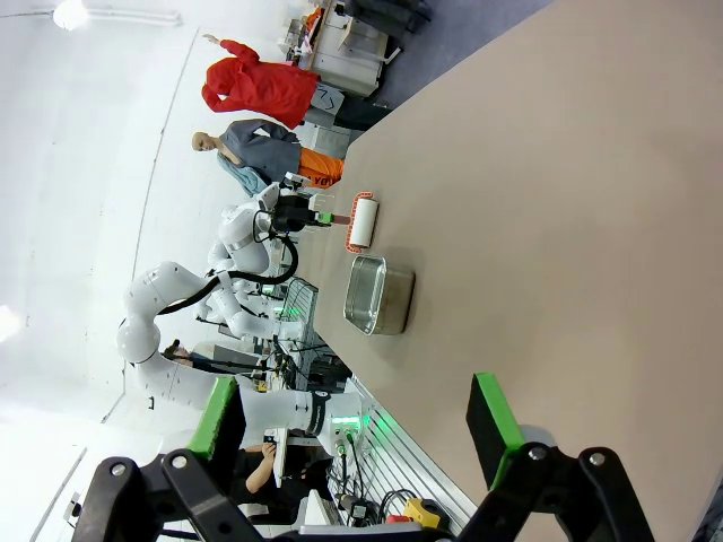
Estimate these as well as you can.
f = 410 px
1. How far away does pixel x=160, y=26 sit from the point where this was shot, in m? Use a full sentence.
Pixel x=160, y=26 lies at roughly 3.67 meters from the camera.
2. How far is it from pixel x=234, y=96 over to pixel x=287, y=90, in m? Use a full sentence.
distance from pixel x=234, y=96 to pixel x=287, y=90 is roughly 0.43 meters
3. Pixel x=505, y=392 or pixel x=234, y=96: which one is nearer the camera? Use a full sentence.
Comparing pixel x=505, y=392 and pixel x=234, y=96, the smaller distance from the camera belongs to pixel x=505, y=392.
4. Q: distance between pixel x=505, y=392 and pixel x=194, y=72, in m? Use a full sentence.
The distance from pixel x=505, y=392 to pixel x=194, y=72 is 4.70 meters.
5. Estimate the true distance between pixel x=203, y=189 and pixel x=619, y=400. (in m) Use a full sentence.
The distance of pixel x=203, y=189 from pixel x=619, y=400 is about 4.43 meters.
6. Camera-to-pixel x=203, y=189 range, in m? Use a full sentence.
The range from the camera to pixel x=203, y=189 is 4.13 meters.
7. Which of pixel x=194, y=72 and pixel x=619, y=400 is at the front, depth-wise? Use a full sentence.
Measured from the camera, the closer of pixel x=194, y=72 and pixel x=619, y=400 is pixel x=619, y=400.
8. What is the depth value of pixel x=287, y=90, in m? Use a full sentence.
Seen from the camera, pixel x=287, y=90 lies at a depth of 2.94 meters.
